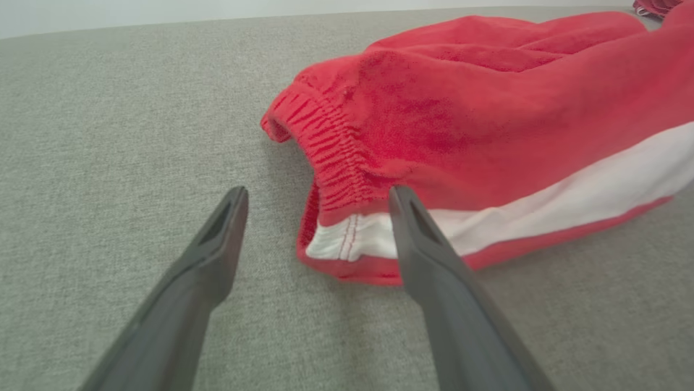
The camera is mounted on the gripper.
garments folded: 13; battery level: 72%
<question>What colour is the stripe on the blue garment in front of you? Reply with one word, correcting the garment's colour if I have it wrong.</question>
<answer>Red</answer>
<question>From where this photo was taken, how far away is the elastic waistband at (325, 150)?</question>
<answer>about 0.117 m</answer>
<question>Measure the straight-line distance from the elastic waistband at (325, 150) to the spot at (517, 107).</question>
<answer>about 0.097 m</answer>
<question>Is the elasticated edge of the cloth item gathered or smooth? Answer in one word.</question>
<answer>Gathered</answer>
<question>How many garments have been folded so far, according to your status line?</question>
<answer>13 garments</answer>
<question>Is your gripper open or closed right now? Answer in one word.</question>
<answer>Open</answer>
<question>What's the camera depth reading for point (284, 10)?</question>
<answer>about 0.539 m</answer>
